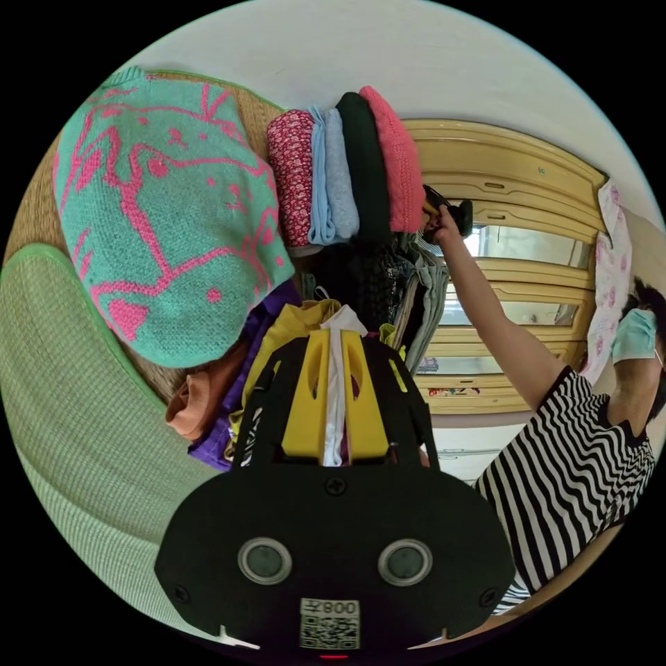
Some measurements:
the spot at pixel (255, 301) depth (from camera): 0.272 m
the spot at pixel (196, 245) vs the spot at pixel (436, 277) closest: the spot at pixel (196, 245)
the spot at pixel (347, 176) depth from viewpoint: 0.364 m
